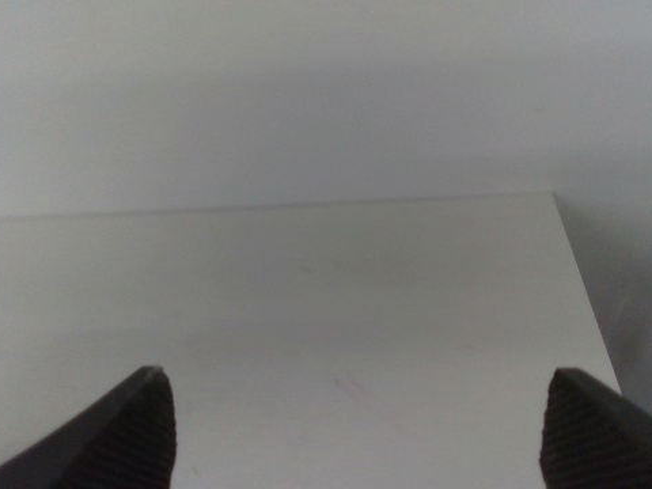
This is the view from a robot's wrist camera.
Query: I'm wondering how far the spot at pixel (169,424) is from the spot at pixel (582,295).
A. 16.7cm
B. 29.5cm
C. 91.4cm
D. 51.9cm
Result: D
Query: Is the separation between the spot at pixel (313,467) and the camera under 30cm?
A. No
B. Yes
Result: A
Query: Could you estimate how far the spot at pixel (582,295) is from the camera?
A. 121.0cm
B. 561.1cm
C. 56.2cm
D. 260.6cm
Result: C
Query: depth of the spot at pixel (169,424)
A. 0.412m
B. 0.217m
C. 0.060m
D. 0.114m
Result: D
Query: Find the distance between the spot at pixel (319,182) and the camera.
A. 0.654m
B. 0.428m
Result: A
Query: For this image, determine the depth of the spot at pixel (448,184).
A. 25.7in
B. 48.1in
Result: A
